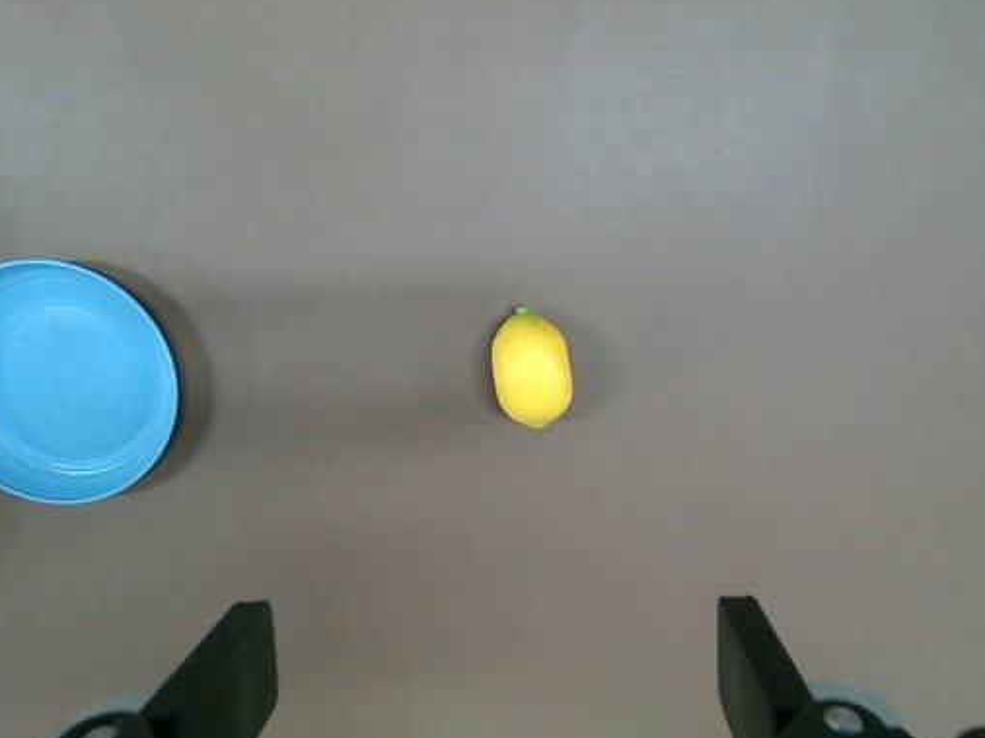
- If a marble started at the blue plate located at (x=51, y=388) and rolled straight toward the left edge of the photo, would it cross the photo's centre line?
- no
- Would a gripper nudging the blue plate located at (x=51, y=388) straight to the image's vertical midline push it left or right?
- right
